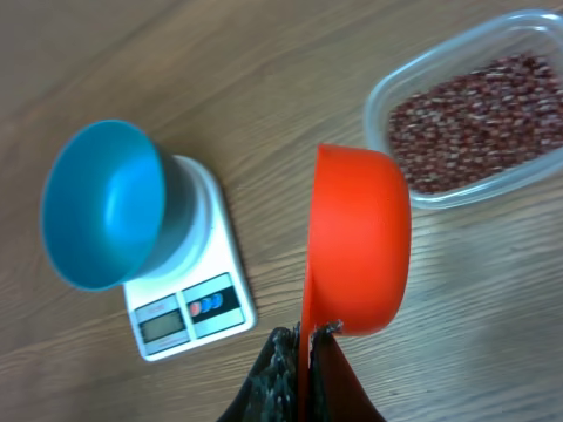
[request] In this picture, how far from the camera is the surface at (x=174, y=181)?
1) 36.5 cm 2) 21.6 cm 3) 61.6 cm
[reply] 1
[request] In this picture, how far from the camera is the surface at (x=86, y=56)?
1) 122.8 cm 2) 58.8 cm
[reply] 2
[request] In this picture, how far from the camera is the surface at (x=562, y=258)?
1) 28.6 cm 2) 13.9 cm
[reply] 1
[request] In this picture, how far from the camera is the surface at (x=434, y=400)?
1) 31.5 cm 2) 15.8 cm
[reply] 1
